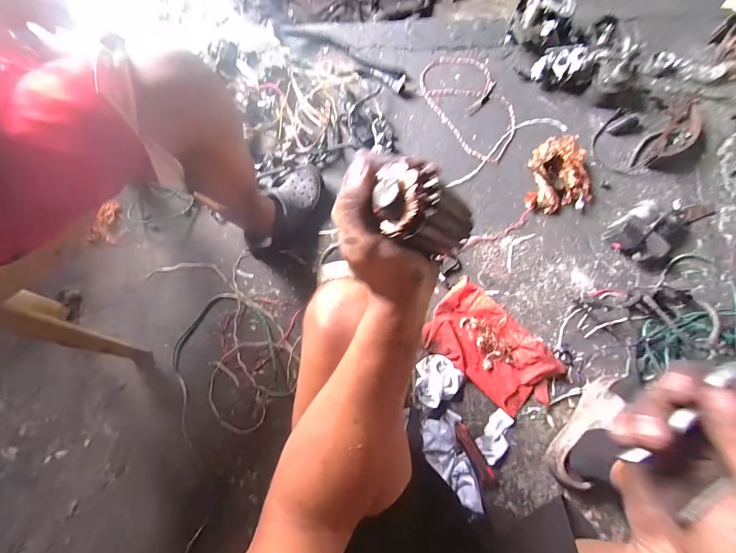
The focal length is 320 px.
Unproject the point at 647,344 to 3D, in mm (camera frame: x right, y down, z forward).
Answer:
(638, 156, 732)

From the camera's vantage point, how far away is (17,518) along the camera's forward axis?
718 millimetres

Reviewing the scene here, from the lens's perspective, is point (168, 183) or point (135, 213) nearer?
point (168, 183)

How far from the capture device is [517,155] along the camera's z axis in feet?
2.841

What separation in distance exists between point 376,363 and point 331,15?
1.524 meters

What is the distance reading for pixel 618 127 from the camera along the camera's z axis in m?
0.825

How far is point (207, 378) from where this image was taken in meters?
0.774

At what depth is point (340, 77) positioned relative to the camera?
0.940 m

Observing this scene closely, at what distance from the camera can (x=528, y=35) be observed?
2.787 feet

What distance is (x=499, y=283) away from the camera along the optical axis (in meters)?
0.810

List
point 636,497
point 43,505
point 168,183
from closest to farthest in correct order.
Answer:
point 636,497
point 168,183
point 43,505

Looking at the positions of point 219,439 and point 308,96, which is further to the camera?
point 308,96

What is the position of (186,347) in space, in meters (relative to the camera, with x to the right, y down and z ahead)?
(-0.452, 0.177, 0.796)

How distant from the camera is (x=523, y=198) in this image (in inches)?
33.14

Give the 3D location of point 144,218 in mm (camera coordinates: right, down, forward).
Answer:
(-609, -159, 874)

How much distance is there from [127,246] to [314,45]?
0.784 m

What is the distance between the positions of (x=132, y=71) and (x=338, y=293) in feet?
0.990

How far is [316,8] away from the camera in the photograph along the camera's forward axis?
1.330 metres

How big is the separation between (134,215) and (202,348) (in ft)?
1.351

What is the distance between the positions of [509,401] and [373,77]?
0.944 meters

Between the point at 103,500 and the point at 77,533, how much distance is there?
78 mm

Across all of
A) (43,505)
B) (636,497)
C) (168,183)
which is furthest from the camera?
(43,505)

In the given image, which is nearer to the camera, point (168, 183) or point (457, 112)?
point (168, 183)
